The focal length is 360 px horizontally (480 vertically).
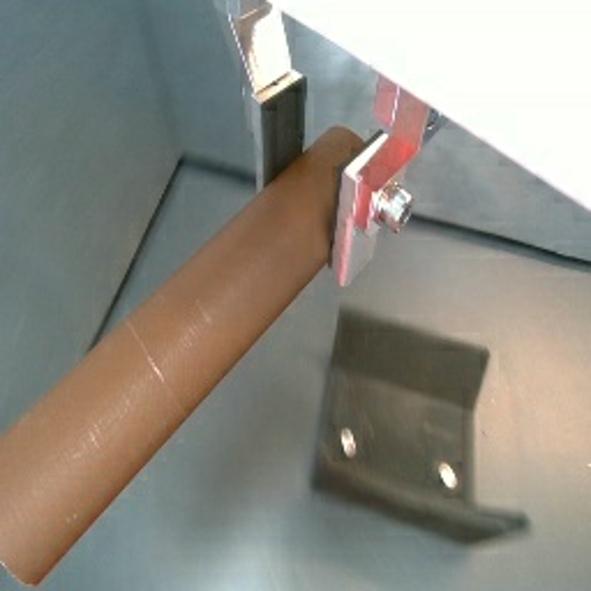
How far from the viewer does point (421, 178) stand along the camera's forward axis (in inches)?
14.56

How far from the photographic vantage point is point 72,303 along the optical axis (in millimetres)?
309

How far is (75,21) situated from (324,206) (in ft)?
1.105

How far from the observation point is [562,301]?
34.2 cm

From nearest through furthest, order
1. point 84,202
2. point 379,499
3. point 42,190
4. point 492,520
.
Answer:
1. point 492,520
2. point 379,499
3. point 42,190
4. point 84,202

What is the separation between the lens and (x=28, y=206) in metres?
0.293

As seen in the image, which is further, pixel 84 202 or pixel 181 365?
pixel 84 202

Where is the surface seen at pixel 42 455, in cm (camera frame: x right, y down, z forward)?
(-7.0, 3.4, 10.1)

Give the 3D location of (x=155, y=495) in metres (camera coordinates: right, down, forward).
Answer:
(-0.101, 0.112, 0.272)

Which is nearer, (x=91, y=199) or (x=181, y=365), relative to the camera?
(x=181, y=365)

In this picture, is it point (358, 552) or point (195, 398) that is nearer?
point (195, 398)

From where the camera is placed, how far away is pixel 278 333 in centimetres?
32.9

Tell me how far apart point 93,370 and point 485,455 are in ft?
0.943

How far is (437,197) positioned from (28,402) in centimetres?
39.2

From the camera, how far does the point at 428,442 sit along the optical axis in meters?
0.282

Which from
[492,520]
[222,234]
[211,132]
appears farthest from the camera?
[211,132]

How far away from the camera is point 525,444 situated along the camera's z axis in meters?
0.288

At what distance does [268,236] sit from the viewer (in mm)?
136

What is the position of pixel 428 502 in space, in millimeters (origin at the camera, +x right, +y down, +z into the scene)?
(85, 93, 218)

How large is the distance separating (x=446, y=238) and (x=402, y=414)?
6.30 inches

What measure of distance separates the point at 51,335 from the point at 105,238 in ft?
0.264

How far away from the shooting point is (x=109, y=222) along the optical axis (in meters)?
0.342

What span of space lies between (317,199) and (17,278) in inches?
10.42
